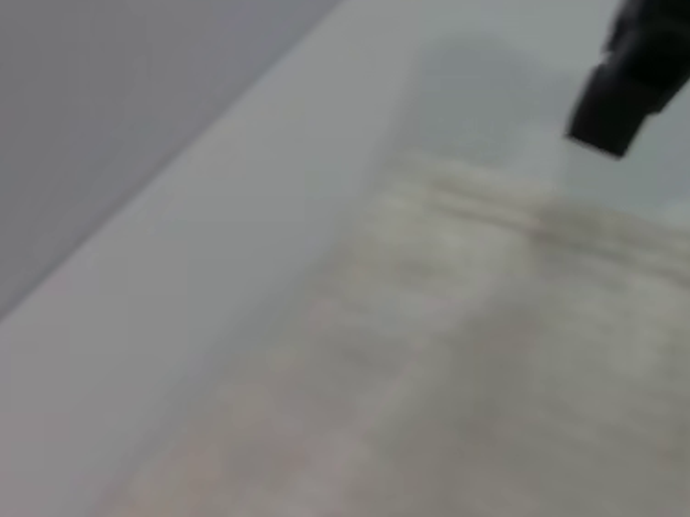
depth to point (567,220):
399 mm.
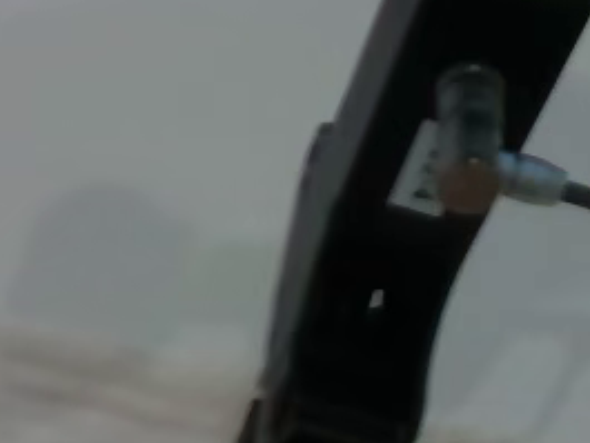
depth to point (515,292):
358 mm.
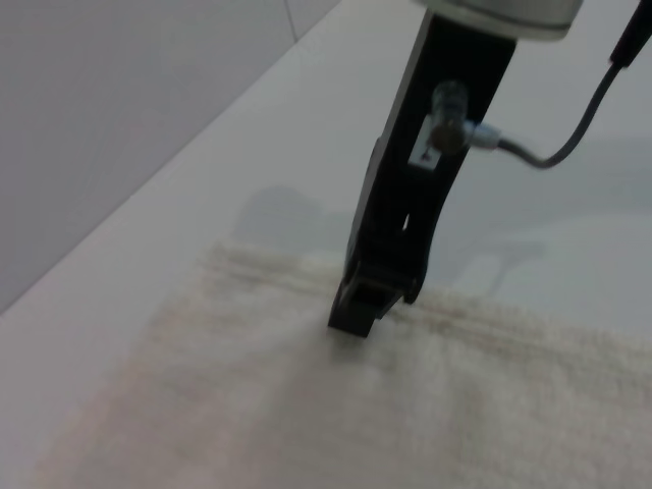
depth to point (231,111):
493 mm.
